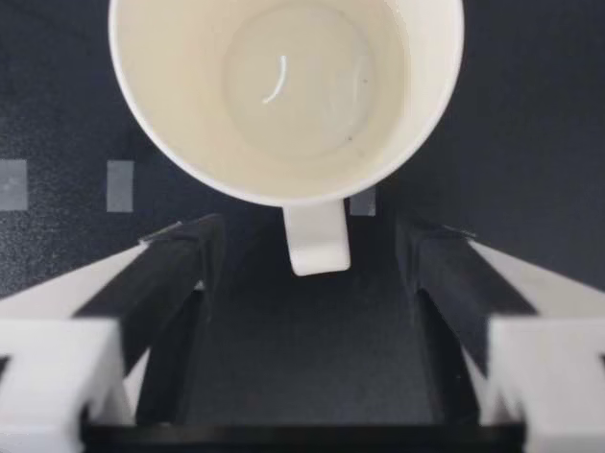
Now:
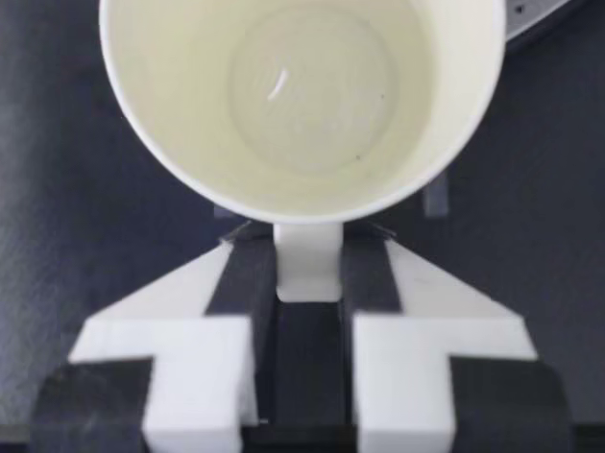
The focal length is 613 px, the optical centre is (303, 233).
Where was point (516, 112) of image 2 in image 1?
out of view
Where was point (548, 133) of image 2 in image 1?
out of view
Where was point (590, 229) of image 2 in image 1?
[540, 9]
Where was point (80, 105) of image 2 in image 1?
out of view
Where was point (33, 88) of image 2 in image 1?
out of view
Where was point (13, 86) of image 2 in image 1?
out of view
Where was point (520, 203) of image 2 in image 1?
out of view
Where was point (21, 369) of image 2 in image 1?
out of view
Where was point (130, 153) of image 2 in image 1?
out of view
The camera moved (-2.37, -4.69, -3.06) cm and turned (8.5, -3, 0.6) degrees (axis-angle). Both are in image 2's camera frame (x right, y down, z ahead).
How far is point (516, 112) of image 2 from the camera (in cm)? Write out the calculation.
Match in image 1: out of view, so can't triangulate
Depth ~ 25.6 cm
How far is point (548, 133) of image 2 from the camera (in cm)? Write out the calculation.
Match in image 1: out of view, so can't triangulate
Depth ~ 25.5 cm
